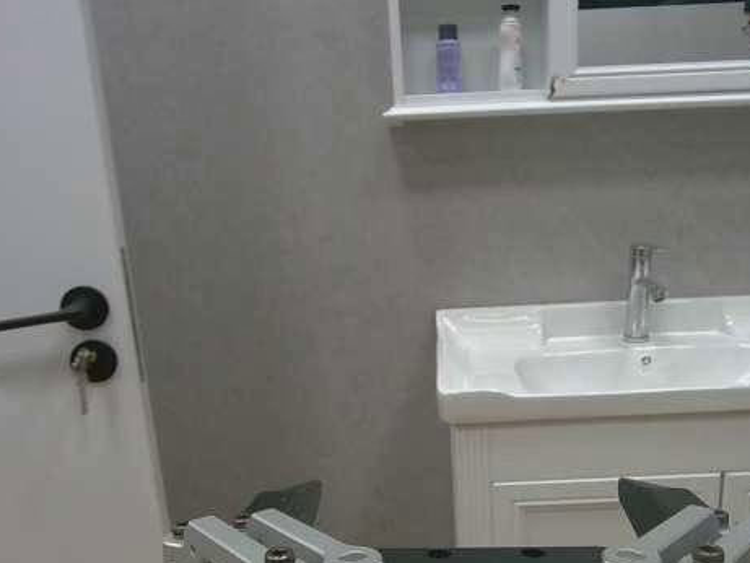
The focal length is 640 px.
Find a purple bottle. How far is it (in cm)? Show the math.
Position in the image: (448, 48)
Edge pixels: (447, 24), (450, 91)
Size in the image = √((450 − 447)² + (91 − 24)²) = 67 px
Physical size ≈ 11.6 cm
Depth = focal length × physical size ÷ size in the image = 640 × 11.6 ÷ 67 = 110.8 cm
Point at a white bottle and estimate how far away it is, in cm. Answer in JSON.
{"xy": [510, 75], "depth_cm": 116.4}
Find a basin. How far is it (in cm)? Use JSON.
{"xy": [553, 362], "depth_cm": 120.9}
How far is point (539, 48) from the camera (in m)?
1.202
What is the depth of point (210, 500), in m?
1.415
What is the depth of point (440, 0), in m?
1.182
